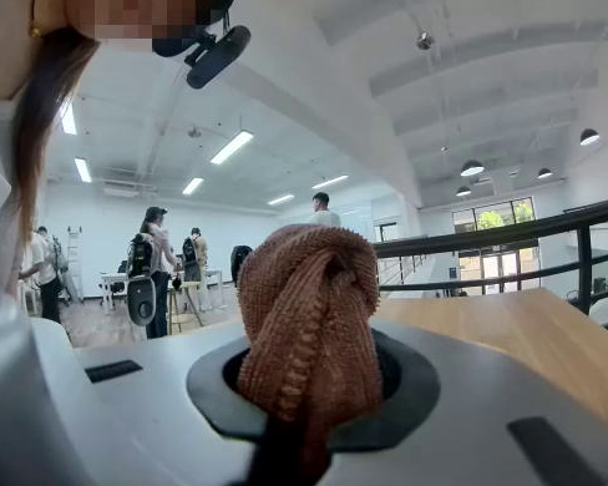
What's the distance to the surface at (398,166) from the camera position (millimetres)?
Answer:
approximately 3903 millimetres
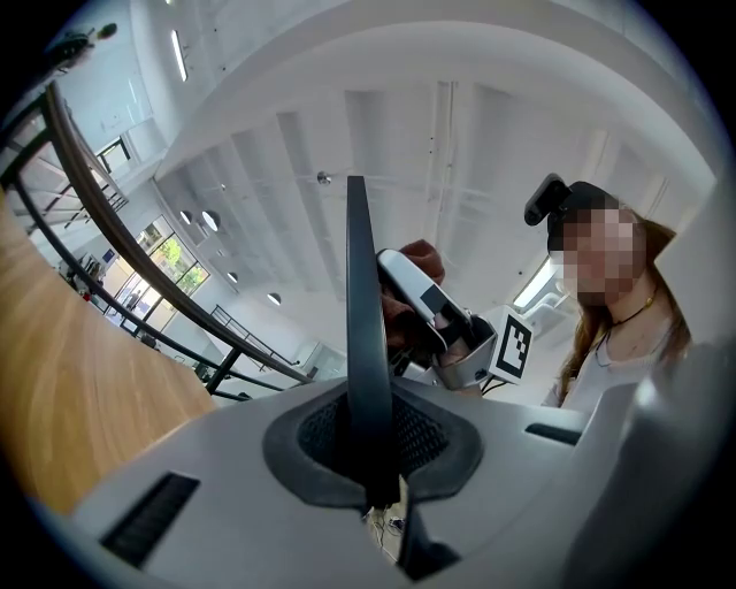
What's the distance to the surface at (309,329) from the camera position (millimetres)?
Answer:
approximately 7190 millimetres
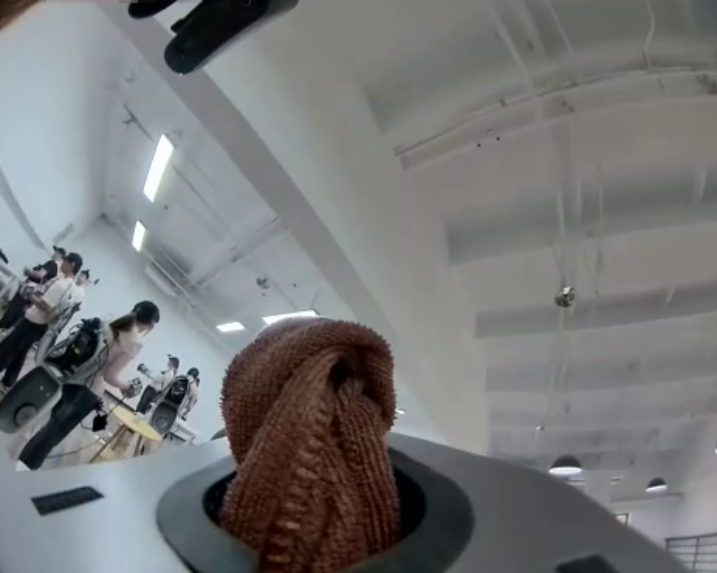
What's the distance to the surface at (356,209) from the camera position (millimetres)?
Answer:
approximately 1387 millimetres
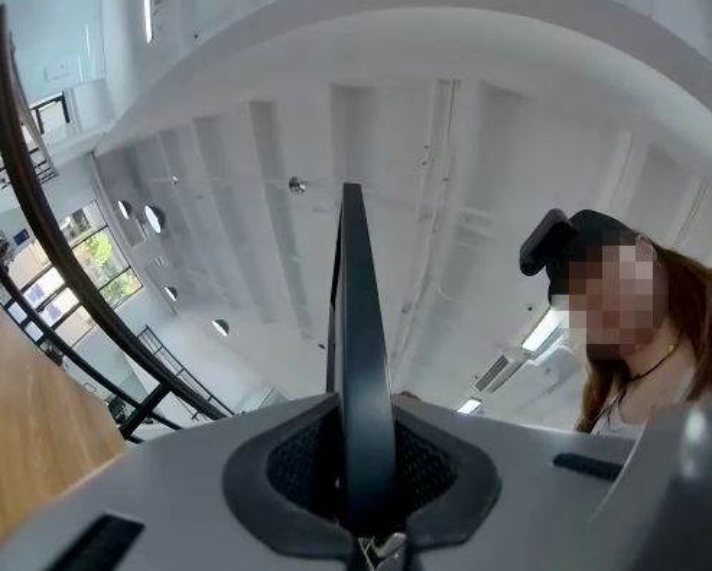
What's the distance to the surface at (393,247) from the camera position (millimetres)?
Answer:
approximately 3020 millimetres
